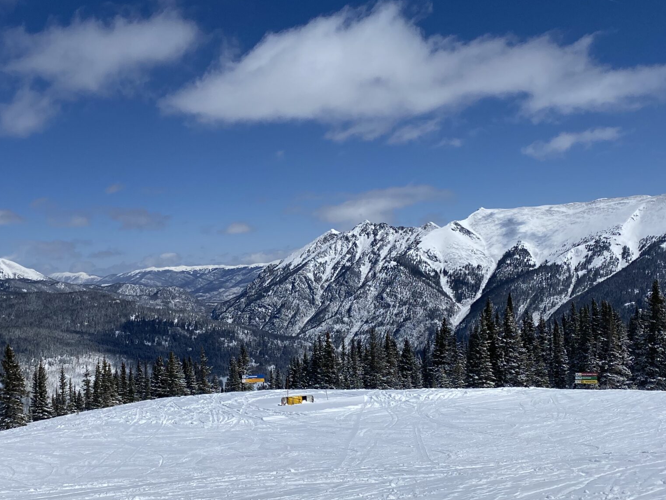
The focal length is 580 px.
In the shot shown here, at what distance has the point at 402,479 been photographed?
1472 cm

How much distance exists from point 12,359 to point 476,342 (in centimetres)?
4173

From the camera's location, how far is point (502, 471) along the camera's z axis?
15.2 meters

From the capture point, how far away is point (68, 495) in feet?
46.3

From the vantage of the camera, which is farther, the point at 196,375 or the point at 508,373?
the point at 196,375

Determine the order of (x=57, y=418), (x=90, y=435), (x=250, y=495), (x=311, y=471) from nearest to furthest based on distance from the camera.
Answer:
(x=250, y=495), (x=311, y=471), (x=90, y=435), (x=57, y=418)

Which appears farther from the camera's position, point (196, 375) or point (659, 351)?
point (196, 375)

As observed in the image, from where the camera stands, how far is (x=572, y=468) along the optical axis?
1513 cm

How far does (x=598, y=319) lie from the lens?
58.7 m

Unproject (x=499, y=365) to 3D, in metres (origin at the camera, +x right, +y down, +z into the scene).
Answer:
(15.01, 10.91, 54.82)

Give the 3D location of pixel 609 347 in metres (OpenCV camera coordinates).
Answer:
(22.94, 8.57, 51.63)

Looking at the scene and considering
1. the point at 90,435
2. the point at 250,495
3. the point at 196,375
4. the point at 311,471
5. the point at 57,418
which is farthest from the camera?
the point at 196,375

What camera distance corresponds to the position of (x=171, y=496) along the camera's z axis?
1346cm

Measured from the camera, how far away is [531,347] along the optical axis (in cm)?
5946

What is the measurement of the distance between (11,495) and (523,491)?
13199mm

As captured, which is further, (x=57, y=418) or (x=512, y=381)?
(x=512, y=381)

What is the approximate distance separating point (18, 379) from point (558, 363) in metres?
53.7

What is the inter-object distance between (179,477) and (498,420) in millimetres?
15666

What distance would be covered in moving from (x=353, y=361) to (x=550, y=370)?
21.2m

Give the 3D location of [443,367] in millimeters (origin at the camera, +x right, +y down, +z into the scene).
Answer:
(11547, 12994, 63242)

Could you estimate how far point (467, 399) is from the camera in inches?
1326

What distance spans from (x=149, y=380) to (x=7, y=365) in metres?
19.7

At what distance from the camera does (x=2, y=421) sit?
46.4m
